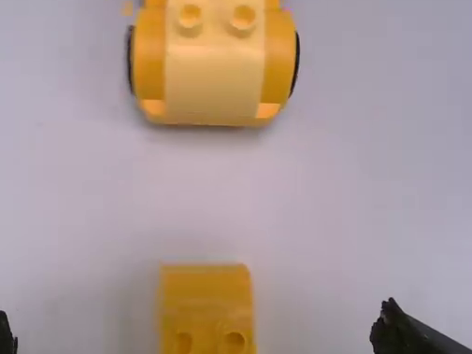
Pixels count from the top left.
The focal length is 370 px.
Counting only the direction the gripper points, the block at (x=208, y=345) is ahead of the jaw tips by 1.3cm.
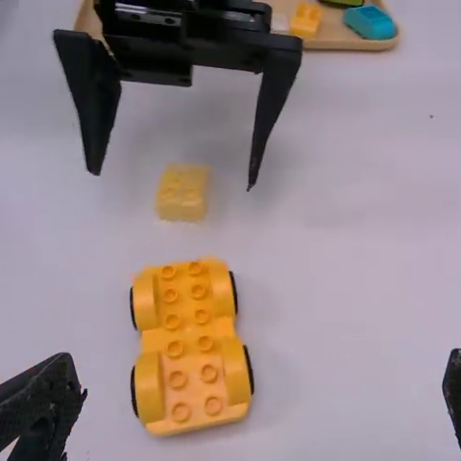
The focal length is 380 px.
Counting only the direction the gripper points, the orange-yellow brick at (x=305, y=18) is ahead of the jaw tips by 43.3cm.
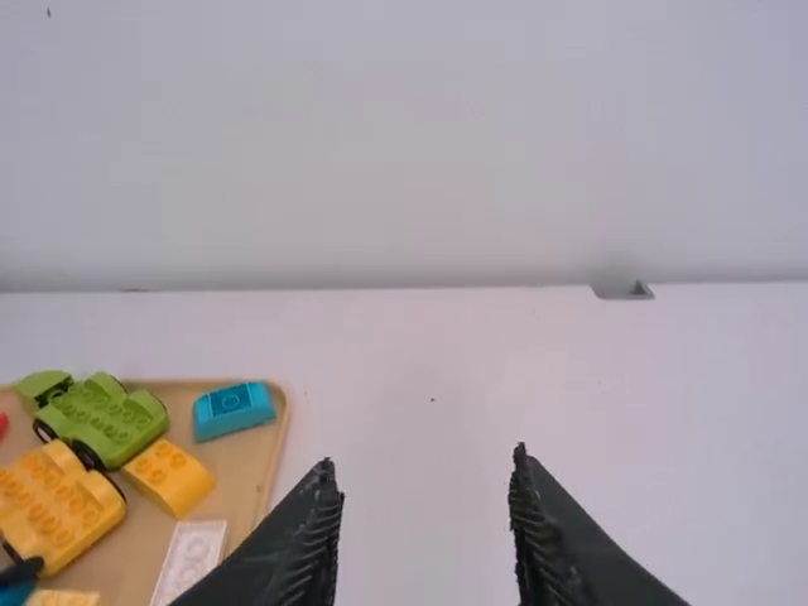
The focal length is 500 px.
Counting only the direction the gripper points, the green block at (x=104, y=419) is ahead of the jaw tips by 22.9cm.
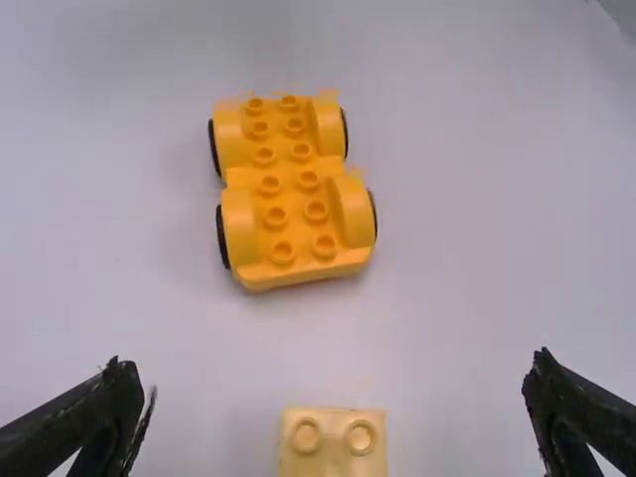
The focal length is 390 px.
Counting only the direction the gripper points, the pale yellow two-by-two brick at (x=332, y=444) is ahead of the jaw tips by 0.6cm.
